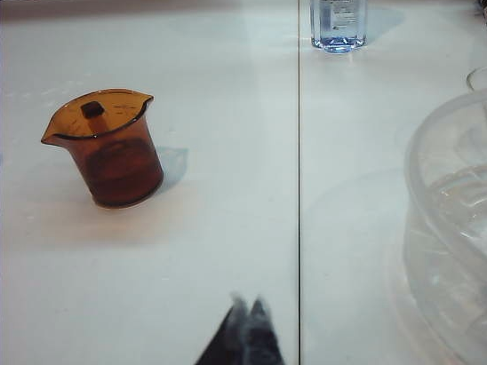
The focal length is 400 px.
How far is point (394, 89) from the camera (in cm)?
37.7
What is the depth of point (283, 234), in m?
0.251
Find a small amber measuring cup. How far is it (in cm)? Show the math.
Pixel: (110, 152)
Edges: (93, 92), (109, 208)
Size in the image = √((109 - 93)² + (208 - 92)²) = 117 px
True size ≈ 8.0 cm
Depth = focal length · true size / size in the image = 400 · 8.0 / 117 = 27.4 cm
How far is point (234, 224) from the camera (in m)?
0.261
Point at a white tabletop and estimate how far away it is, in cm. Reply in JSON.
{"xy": [221, 231], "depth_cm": 25.7}
